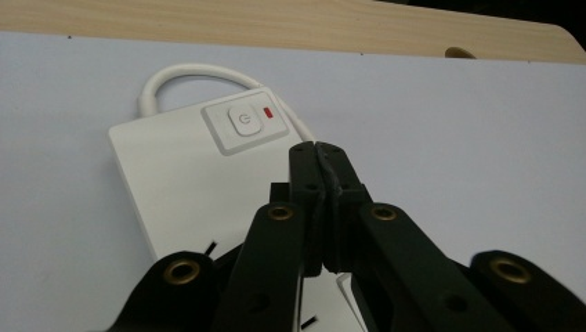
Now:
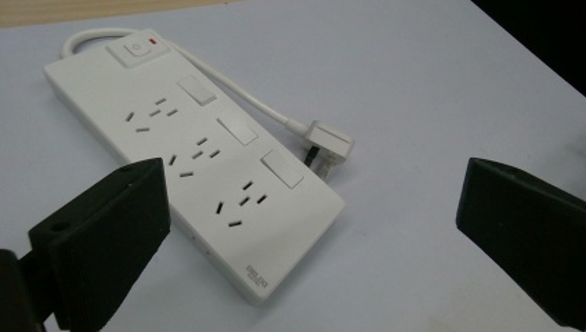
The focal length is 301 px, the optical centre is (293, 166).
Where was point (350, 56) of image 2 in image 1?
[508, 170]
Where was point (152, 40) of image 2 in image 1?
[268, 111]
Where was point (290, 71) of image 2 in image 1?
[430, 181]
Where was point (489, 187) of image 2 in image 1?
on the gripper
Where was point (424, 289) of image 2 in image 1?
out of view
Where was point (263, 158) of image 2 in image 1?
out of view
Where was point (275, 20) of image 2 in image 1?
[419, 92]
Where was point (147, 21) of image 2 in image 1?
[259, 61]
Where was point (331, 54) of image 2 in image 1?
[484, 163]
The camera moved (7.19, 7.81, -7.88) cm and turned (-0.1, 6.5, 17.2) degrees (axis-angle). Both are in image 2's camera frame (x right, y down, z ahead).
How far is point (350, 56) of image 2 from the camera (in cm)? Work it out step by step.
Match in image 1: (508, 170)
Lens distortion: small
Without the rotation = (508, 170) rotated by (0.1, -6.5, -17.2) degrees = (453, 115)
Shift in x = 453 − 350 = 103 px
Pixels from centre = 453 − 293 = 160 px
Depth = (focal length × move right − pixels from centre × move ahead) / shift = (301 × 7.19 − 160 × (-7.88)) / 103 = (2164.19 − (-1260.8)) / 103 = 3424.99 / 103 = 33.3 cm
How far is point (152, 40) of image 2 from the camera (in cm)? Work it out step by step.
Match in image 1: (268, 111)
Lens distortion: small
Without the rotation = (268, 111) rotated by (0.1, -6.5, -17.2) degrees = (218, 125)
Shift in y = 125 − 40 = 85 px
Pixels from centre = 125 − 166 = -41 px
Depth = (focal length × move down − pixels from centre × move ahead) / shift = (301 × 7.81 − (-41) × (-7.88)) / 85 = (2350.81 − 323.08) / 85 = 2027.73 / 85 = 23.9 cm
